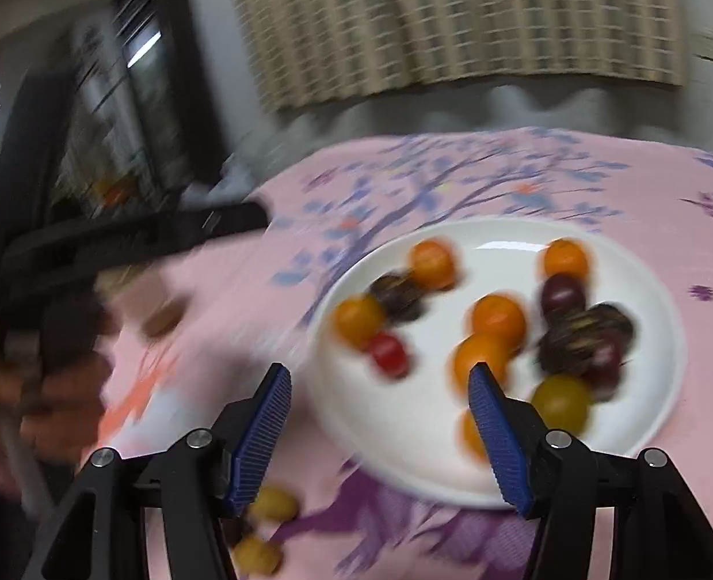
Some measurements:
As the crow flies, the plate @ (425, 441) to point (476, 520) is 5.7 cm.
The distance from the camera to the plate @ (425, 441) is 19.1 cm.
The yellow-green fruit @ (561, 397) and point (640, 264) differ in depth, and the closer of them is the yellow-green fruit @ (561, 397).
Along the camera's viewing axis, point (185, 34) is 115.3 cm out.
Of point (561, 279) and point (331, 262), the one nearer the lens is point (561, 279).
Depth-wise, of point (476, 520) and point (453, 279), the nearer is point (476, 520).
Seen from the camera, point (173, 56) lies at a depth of 115.5 cm.
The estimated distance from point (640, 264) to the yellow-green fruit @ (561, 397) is 14.7 cm.
